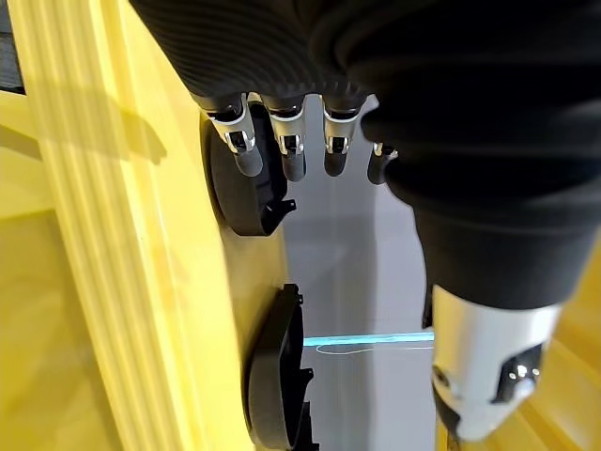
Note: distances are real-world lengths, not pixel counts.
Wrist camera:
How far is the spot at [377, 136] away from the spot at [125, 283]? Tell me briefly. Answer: Estimated: 0.192m.
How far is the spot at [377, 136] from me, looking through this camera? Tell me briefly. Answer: Approximately 0.066m.
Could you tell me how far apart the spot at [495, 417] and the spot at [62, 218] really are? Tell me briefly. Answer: It's about 0.235m.
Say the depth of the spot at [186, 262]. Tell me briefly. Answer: Depth: 0.232m.
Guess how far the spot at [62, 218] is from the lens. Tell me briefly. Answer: 0.184m.
